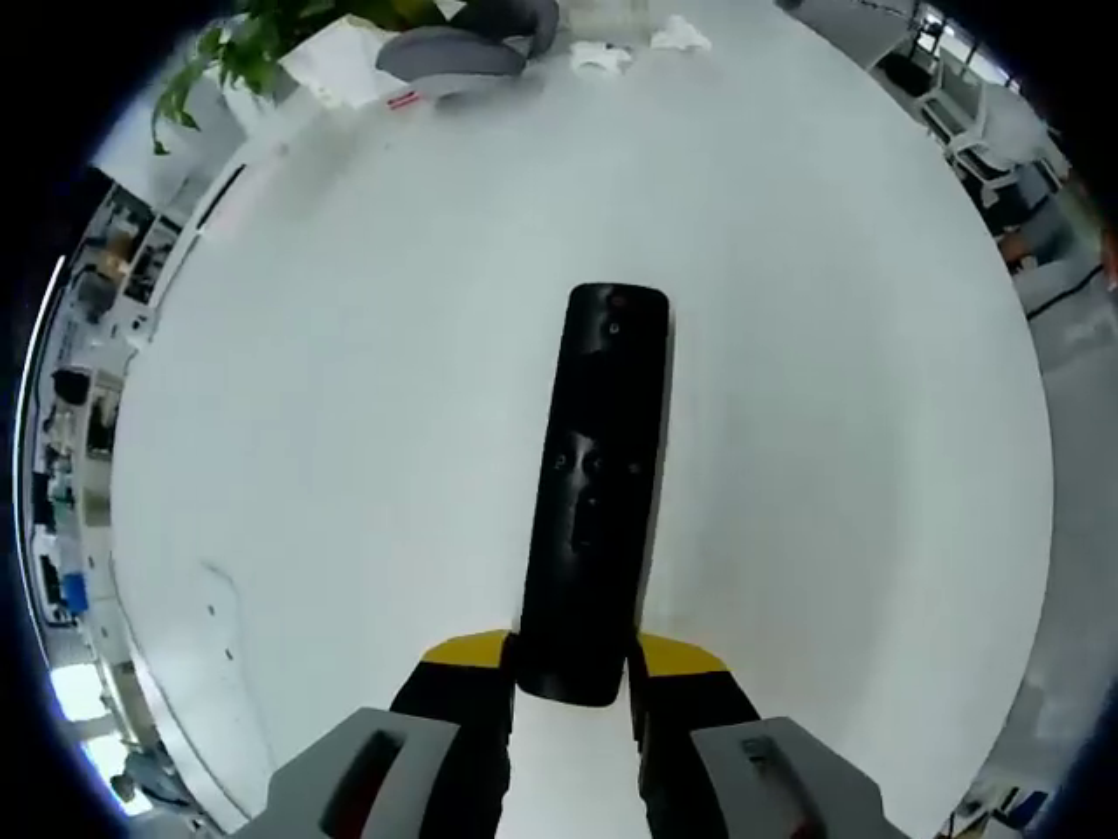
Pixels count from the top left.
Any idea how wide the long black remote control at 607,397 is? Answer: 3.4 centimeters
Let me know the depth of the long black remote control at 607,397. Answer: 11.2 centimeters
